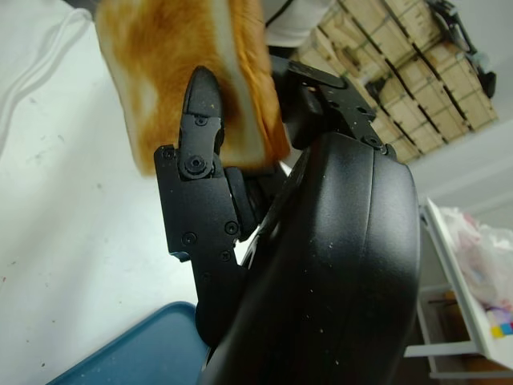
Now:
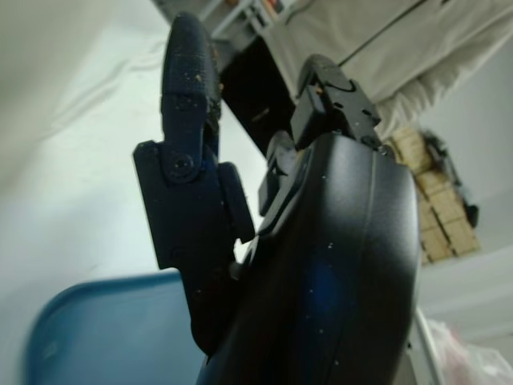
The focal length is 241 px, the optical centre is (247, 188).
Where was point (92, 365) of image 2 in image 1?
out of view
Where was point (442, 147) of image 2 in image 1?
[451, 13]
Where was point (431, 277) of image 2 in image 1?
[447, 158]
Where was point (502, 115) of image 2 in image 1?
out of view
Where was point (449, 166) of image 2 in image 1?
[461, 33]
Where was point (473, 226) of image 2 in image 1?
[489, 96]
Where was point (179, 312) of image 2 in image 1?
[150, 355]
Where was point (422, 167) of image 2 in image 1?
[430, 41]
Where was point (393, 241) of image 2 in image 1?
on the gripper
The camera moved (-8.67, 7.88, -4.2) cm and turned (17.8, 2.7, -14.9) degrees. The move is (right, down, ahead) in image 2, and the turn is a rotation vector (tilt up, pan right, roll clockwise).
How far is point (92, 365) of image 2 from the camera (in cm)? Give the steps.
In image 1: out of view, so can't triangulate
Estimated depth ≈ 13.8 cm
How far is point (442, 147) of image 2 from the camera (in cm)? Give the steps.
In image 1: (451, 13)
Lens distortion: too large to triangulate
Estimated depth ≈ 305.5 cm
